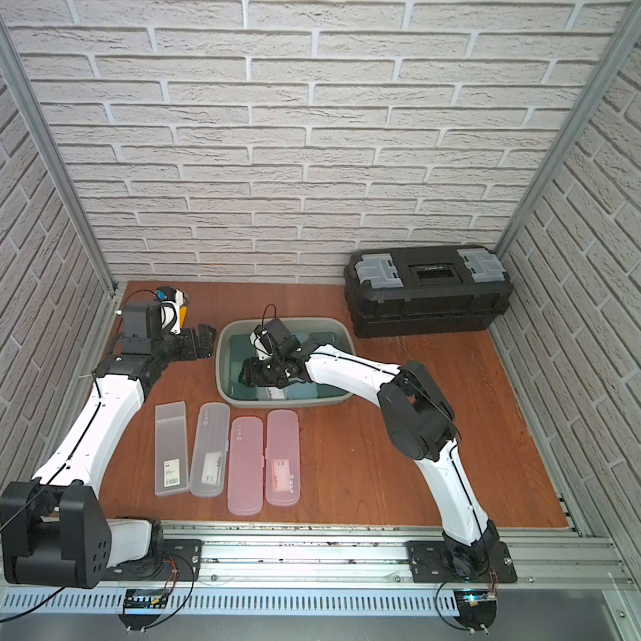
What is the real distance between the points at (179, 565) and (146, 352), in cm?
43.2
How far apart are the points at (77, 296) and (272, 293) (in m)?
0.56
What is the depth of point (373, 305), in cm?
98.6
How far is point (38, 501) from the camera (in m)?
0.44
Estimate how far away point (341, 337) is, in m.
1.07
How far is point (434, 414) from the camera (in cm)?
59.0
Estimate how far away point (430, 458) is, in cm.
58.1
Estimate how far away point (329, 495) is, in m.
0.84
